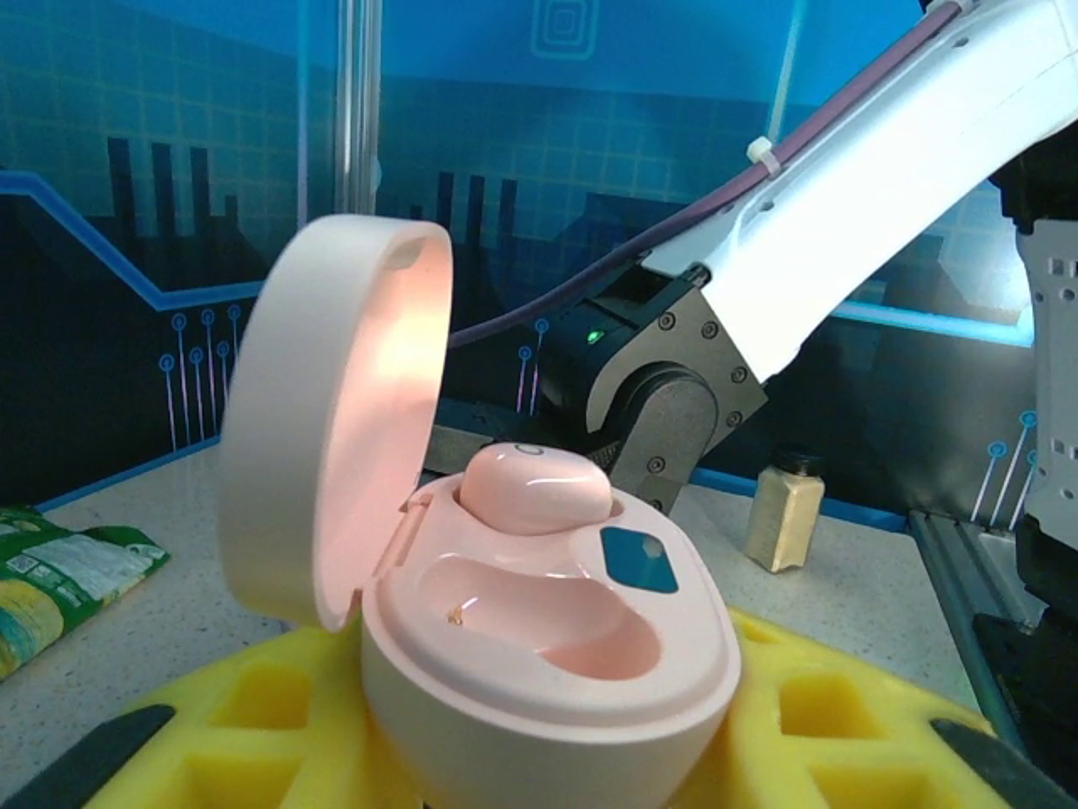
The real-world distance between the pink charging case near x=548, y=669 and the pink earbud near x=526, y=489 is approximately 2.7 centimeters.
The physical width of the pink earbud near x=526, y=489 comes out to 1.1 centimeters.
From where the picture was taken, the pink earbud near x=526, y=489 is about 7.9 centimeters away.
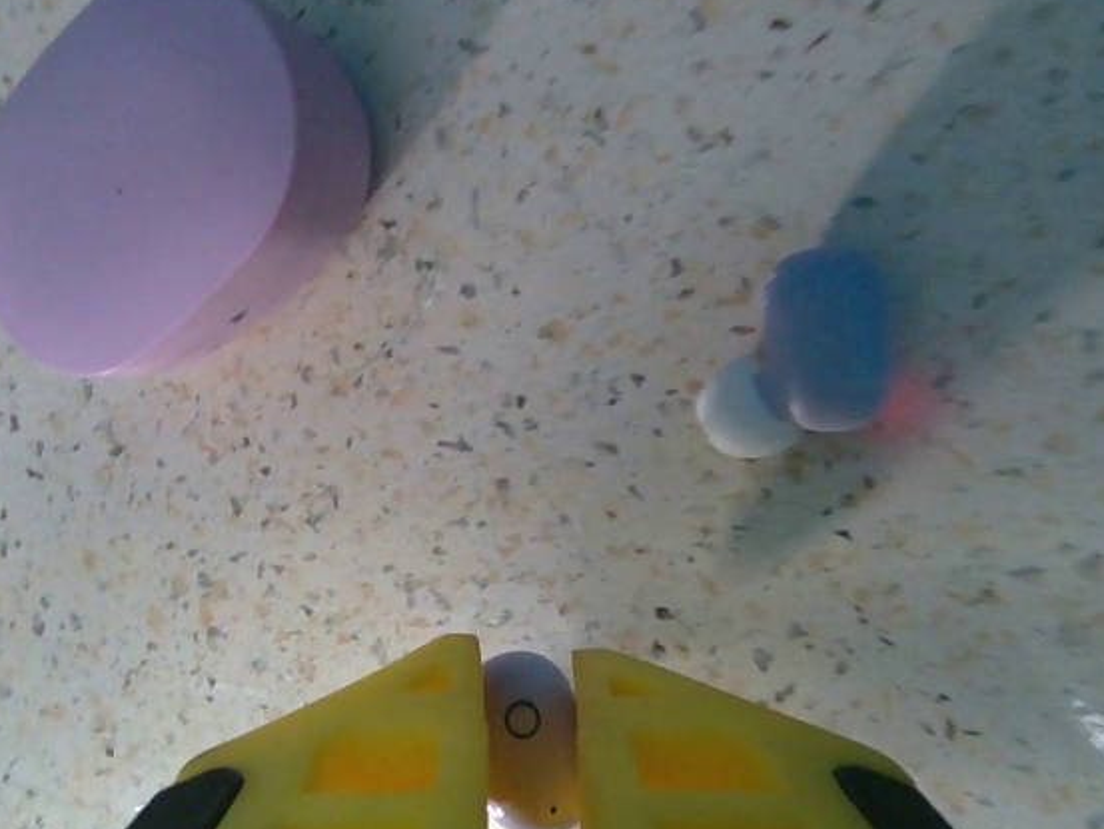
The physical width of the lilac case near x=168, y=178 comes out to 4.3 centimeters.
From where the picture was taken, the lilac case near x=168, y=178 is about 9.4 centimeters away.
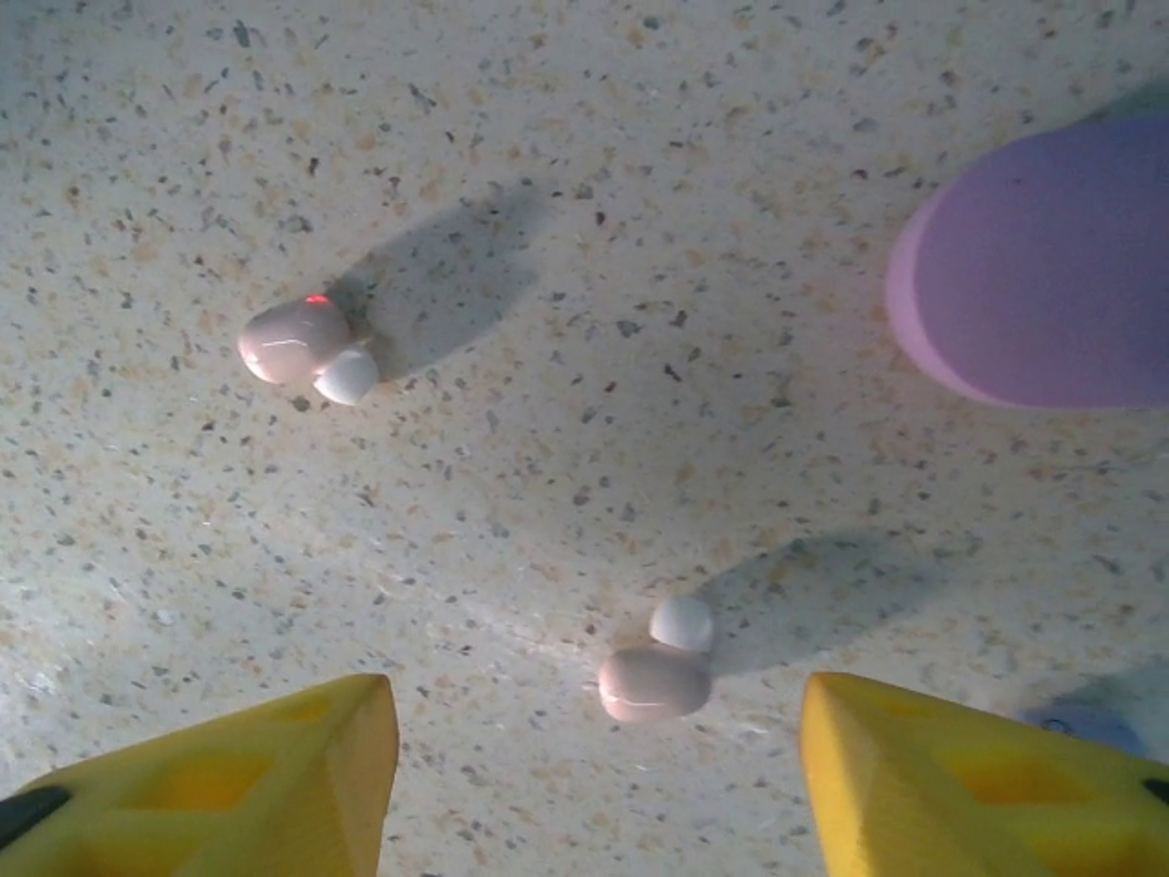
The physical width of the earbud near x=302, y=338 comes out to 1.9 centimeters.
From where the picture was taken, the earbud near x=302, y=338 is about 13.5 centimeters away.
